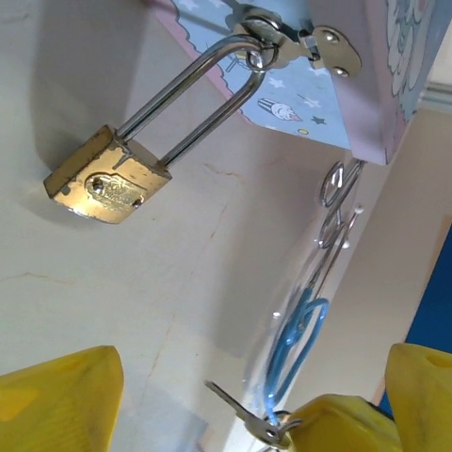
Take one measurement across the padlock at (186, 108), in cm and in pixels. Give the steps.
Actual size ≈ 7.3 cm
Edges: (70, 210), (262, 43)
Apparent size = √((262 − 70)² + (210 − 43)²) = 254 px
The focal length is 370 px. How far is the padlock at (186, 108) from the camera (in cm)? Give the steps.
Distance = focal length × actual size ÷ apparent size = 370 × 7.3 ÷ 254 = 10.6 cm
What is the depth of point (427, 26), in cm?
13.4
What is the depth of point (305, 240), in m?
0.36
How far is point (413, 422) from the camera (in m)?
0.08
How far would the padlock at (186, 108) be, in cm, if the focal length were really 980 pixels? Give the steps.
Distance = focal length × actual size ÷ apparent size = 980 × 7.3 ÷ 254 = 28.2 cm
